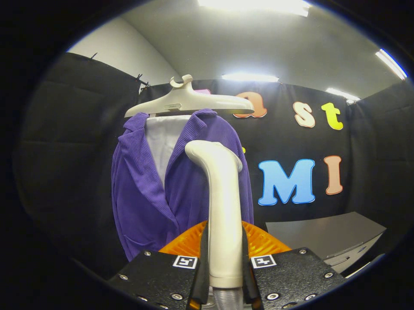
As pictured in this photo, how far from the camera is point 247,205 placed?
0.945ft

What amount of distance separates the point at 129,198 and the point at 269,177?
72.0 centimetres

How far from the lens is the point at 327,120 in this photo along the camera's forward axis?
0.73 metres

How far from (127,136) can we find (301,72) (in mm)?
3310

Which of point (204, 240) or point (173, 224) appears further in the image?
point (173, 224)

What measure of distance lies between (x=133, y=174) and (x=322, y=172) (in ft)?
3.19

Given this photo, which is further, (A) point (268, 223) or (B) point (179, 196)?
(A) point (268, 223)

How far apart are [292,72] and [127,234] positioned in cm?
350.0

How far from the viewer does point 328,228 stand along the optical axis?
0.31 m

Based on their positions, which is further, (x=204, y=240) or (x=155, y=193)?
(x=155, y=193)

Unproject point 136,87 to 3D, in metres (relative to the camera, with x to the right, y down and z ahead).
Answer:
(-0.688, -0.720, 1.067)

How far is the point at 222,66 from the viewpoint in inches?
95.84

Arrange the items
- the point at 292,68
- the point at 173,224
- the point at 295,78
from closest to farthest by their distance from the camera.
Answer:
the point at 173,224, the point at 292,68, the point at 295,78

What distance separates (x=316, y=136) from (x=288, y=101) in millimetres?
363

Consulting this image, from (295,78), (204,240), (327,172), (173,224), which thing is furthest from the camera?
(295,78)

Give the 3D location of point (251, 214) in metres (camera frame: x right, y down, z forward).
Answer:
(0.109, 0.173, 0.317)

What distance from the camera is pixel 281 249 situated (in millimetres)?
68

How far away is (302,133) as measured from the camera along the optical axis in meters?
0.76

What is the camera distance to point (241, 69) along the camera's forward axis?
2450mm

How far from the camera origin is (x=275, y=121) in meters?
0.83

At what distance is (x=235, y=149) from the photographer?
0.29 meters

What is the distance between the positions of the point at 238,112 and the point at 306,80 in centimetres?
328.6

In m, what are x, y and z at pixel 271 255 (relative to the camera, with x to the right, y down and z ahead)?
(0.037, 0.070, 0.057)
